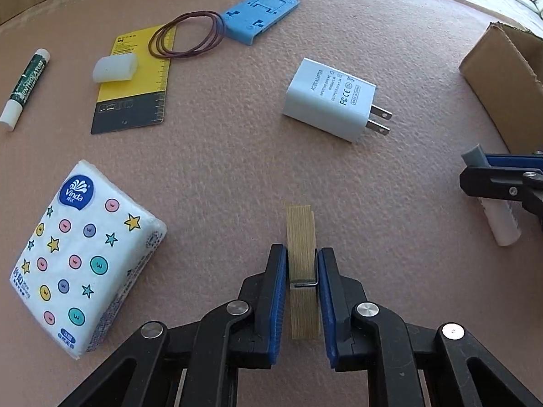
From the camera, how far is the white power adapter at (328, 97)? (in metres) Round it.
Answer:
0.15 m
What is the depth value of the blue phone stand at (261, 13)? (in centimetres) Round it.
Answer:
19 cm
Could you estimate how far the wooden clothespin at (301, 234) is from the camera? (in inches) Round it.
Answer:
5 in
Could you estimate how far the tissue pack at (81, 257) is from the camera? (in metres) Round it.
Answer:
0.08 m
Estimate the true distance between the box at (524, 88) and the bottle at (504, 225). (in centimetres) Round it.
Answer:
11 cm
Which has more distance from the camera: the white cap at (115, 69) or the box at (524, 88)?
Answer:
The box
